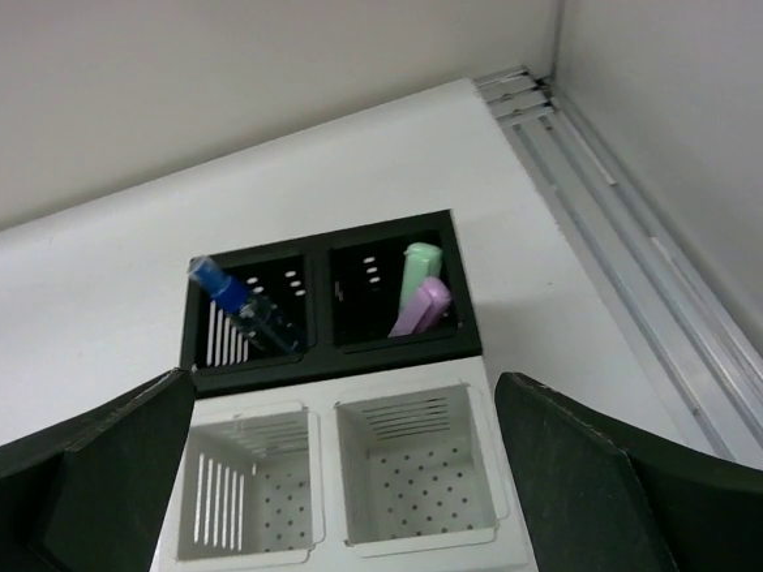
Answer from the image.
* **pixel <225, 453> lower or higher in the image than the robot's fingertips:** lower
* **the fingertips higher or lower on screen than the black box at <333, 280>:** lower
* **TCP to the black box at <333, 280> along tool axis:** 154 mm
